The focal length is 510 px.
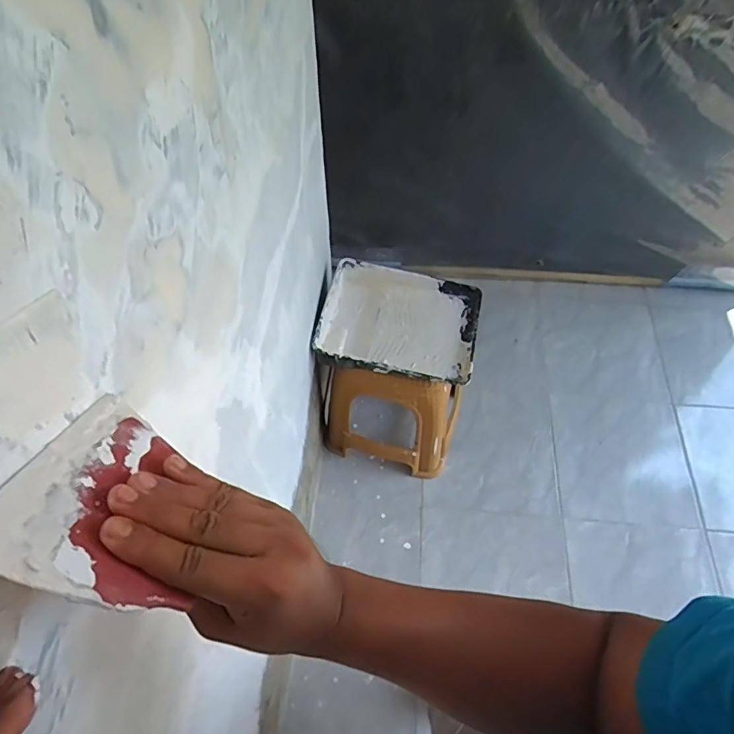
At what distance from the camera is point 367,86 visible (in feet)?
3.890

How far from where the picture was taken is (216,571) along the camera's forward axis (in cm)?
25.3

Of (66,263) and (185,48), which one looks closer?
(66,263)

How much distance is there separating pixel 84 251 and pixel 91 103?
0.261 ft

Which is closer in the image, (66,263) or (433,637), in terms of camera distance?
(66,263)

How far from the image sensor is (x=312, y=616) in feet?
0.953

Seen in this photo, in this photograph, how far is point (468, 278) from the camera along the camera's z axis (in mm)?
1731

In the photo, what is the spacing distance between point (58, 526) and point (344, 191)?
1400 mm

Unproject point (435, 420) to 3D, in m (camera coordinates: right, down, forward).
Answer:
(0.168, 0.130, 1.234)

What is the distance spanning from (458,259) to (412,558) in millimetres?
962

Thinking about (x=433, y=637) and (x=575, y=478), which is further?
(x=575, y=478)

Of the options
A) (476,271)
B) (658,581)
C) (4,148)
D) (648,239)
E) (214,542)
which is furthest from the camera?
(476,271)

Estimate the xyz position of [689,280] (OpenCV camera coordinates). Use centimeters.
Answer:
(107.0, -28.6, 167.7)

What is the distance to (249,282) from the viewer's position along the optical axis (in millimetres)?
586

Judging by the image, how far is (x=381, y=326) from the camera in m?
1.154

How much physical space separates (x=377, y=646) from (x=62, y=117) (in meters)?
0.352

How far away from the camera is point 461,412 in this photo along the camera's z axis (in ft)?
4.720

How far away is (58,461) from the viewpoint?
25.8 centimetres

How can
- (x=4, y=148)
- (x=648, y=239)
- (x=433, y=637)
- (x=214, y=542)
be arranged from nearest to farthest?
(x=4, y=148)
(x=214, y=542)
(x=433, y=637)
(x=648, y=239)

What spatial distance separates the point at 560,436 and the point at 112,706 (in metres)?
1.395

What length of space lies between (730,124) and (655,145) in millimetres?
150

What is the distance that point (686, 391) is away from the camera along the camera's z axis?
155.5 centimetres

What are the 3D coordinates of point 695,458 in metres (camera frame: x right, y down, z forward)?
(0.969, 0.270, 1.491)
